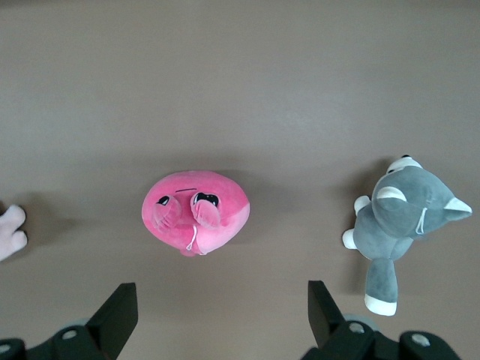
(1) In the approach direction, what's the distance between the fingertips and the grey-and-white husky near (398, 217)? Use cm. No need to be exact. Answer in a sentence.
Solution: Ignoring sideways offset, the grey-and-white husky near (398, 217) is ahead of the fingertips along the approach axis by 28 centimetres.
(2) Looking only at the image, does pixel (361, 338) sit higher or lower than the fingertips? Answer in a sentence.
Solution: Pixel (361, 338) is lower in the image.
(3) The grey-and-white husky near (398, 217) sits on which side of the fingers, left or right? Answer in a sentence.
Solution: Relative to my fingers, the grey-and-white husky near (398, 217) is on my right.
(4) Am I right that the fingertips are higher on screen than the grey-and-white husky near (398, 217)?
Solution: No.
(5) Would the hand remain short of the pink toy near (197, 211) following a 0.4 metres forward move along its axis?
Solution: no
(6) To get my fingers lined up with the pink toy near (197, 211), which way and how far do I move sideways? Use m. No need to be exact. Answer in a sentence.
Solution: The horizontal offset in the image from the tool tip to the pink toy near (197, 211) is 0.05 metres to the left.
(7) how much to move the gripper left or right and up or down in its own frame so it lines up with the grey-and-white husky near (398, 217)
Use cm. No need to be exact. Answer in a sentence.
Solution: The alignment correction needed for the grey-and-white husky near (398, 217) in the tool frame is 25 centimetres to the right and 3 centimetres down.
